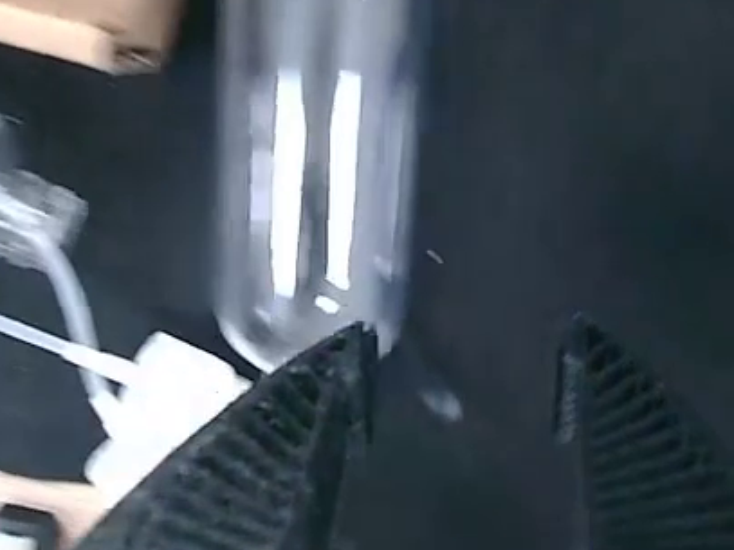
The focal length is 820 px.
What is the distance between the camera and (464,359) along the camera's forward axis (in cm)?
21.7

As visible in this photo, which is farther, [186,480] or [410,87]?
[410,87]

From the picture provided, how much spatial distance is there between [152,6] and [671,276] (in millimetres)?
146

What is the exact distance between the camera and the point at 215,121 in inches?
7.78

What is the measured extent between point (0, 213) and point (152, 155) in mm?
36

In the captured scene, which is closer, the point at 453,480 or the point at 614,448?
the point at 614,448

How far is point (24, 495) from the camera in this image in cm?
21.8

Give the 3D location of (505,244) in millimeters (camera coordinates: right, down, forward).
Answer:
(36, -8, 211)

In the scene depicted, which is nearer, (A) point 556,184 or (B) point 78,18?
(B) point 78,18

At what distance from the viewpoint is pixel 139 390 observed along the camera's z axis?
0.210 m

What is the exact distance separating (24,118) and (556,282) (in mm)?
136

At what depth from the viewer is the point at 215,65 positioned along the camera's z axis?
0.195 meters

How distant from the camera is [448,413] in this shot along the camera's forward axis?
0.220 m

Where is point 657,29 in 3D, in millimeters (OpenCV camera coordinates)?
(73, -62, 201)

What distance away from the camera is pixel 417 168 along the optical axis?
20.4cm

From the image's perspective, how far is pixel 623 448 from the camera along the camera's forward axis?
0.331 feet

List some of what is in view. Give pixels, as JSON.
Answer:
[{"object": "clear bottle", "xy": [314, 141]}]

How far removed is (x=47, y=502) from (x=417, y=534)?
0.096 metres
